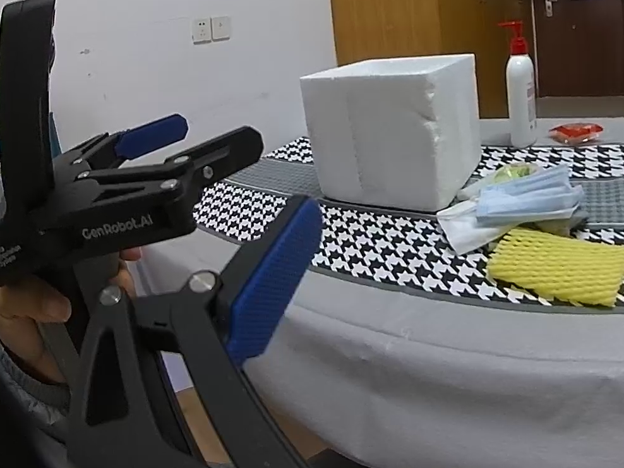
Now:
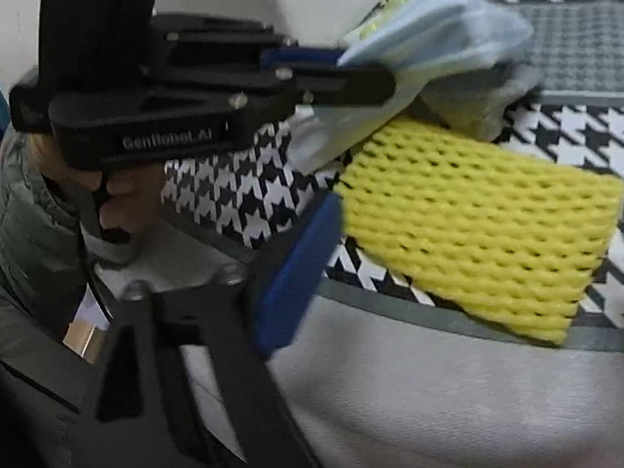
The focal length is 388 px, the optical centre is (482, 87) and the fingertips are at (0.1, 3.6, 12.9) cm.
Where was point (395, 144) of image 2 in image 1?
[519, 235]
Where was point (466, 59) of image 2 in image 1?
[553, 208]
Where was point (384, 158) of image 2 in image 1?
[515, 241]
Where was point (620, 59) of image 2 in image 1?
out of view
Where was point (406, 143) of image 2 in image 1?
[525, 235]
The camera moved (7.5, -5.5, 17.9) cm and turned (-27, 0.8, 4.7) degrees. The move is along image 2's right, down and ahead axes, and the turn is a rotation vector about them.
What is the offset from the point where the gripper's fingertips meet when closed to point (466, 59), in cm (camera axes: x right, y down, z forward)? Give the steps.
Match in image 1: (553, 208)
Lens distortion: too large to triangulate
Depth by eye ~ 15.3 cm
Right of the camera = (x - centre x) * depth / focal length = (466 - 482) * 15.3 / 388 = -0.6 cm
Down from the camera = (y - centre y) * depth / focal length = (59 - 87) * 15.3 / 388 = -1.1 cm
From the fingertips = (right, down, depth) - fingertips = (-0.6, -1.1, 15.3) - (0.1, 3.6, 12.9) = (-0.7, -4.7, 2.4) cm
Would the fingertips close on that exact spot? no
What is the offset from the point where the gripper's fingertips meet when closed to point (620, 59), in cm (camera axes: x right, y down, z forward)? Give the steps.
Match in image 1: out of view, so can't triangulate
Depth by eye ~ 22.8 cm
Right of the camera ~ 8.5 cm
Down from the camera ~ -1.7 cm
From the fingertips = (right, down, depth) - fingertips = (8.5, -1.7, 22.8) - (0.1, 3.6, 12.9) = (8.4, -5.3, 9.9) cm
Would the fingertips close on that exact spot? no
